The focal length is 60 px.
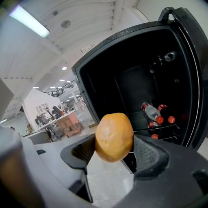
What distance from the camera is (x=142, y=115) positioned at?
42.5 cm

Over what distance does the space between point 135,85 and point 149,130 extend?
327mm

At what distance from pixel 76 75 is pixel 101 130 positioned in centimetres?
23.1

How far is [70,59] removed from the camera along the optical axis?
526.1cm

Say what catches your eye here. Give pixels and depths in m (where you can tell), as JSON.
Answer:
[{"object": "orange fruit", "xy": [114, 136], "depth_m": 0.074}, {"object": "open black fridge", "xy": [144, 81], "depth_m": 0.365}, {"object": "fridge door", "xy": [203, 81]}]

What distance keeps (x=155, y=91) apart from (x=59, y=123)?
2.762m

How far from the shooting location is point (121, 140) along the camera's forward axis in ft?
0.237

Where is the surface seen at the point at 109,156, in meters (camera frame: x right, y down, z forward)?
(0.005, 0.074, 0.071)

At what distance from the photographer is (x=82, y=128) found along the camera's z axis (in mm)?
2350

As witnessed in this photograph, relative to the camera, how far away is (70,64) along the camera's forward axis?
5.784m

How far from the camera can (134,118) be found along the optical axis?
46.9cm

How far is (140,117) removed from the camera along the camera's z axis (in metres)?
0.433

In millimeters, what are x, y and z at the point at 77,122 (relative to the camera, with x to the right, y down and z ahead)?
(-1019, 706, 2227)

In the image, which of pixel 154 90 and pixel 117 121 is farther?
pixel 154 90

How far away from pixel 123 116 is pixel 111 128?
3.0 centimetres

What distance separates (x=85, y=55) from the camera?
182 mm

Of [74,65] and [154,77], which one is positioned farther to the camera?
[154,77]

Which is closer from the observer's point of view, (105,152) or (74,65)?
(105,152)
